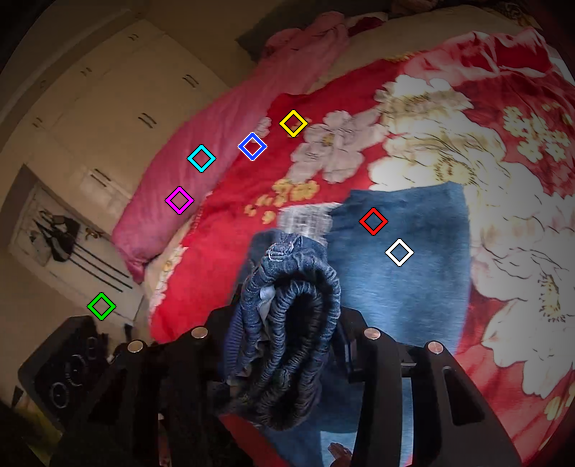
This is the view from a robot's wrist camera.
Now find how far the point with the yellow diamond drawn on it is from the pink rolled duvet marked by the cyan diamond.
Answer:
11.5 in
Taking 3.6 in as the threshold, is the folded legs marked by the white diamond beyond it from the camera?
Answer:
yes
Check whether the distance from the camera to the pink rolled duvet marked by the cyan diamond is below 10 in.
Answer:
no
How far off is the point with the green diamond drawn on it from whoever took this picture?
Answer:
78.1 in
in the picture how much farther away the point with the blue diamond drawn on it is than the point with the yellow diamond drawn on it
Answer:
5.7 in
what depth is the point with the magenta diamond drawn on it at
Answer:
22.9 in
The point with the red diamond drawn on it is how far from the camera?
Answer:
6.2 in
